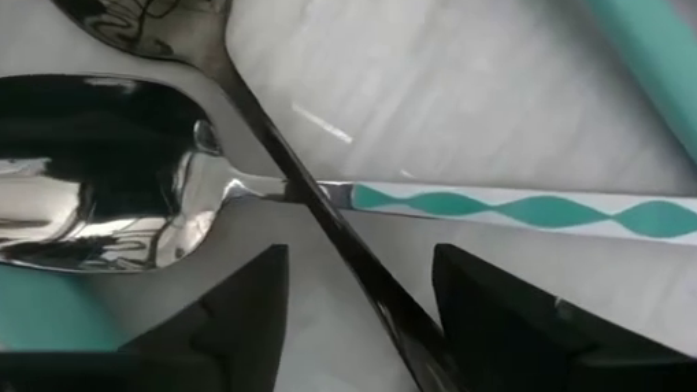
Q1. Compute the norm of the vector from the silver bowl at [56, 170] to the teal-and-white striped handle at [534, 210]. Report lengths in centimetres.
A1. 10.8cm

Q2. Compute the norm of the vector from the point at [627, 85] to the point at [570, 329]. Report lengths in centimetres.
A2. 9.2cm

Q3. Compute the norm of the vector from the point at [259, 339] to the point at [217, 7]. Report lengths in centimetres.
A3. 6.9cm

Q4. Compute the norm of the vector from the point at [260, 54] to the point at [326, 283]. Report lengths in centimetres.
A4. 5.7cm

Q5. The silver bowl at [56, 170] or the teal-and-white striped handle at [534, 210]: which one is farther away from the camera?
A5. the teal-and-white striped handle

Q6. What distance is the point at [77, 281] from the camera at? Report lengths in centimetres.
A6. 9.0cm

